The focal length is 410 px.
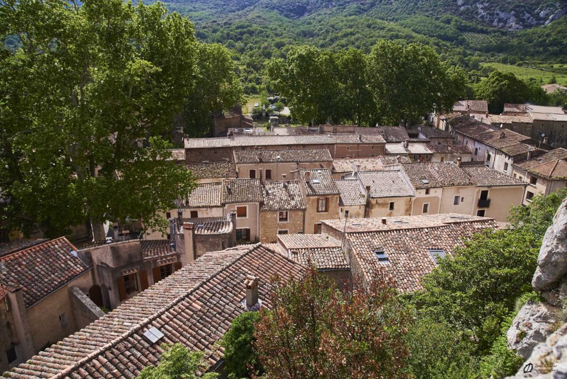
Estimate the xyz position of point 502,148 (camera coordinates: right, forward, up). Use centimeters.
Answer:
(2815, 5241, 529)

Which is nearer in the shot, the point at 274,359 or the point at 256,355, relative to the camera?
the point at 274,359

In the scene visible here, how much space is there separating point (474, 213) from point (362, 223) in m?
16.6

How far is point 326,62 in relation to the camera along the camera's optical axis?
64.9 metres

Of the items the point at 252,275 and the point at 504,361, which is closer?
the point at 504,361

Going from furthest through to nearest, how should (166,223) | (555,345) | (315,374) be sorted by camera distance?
(166,223) → (315,374) → (555,345)

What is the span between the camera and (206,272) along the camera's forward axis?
15.8m

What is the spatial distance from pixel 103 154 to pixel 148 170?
269cm

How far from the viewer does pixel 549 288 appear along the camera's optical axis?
10258 millimetres

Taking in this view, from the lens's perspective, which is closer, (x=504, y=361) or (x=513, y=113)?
(x=504, y=361)

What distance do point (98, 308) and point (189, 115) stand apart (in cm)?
4541

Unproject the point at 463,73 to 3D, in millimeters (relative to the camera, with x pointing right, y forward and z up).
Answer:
(30825, 69688, 19854)

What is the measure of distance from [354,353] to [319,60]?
197 ft

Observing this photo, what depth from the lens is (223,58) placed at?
63.8m

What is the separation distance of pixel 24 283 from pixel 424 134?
183ft

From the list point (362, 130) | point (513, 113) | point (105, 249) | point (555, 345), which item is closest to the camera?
point (555, 345)

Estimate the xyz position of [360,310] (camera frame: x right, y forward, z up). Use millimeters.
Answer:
(1630, 8570, -2549)

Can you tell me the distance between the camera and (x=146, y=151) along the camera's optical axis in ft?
76.8

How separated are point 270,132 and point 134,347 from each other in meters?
46.1

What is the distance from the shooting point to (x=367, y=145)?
163ft

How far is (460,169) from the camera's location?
3669 centimetres

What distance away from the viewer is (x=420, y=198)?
3416 centimetres

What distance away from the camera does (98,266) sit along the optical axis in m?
18.8
